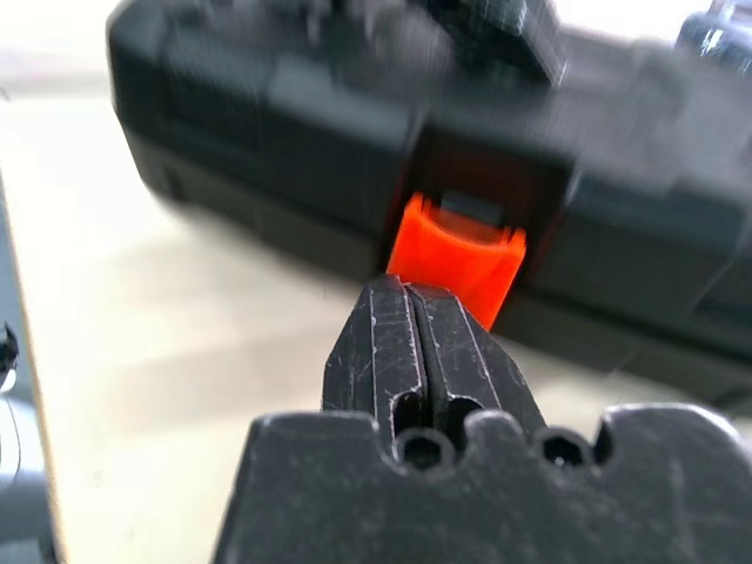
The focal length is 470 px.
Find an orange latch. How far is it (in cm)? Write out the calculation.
Location: (457, 257)
Opposite edges: (395, 241), (513, 282)
Apparent size = sqrt((513 - 395)**2 + (282 - 241)**2) = 125 px
Actual size ~ 2.9 cm
Distance = focal length * actual size / apparent size = 470 * 2.9 / 125 = 10.9 cm
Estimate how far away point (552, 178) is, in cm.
10.1
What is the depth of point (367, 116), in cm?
10.4
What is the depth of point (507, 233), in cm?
10.9
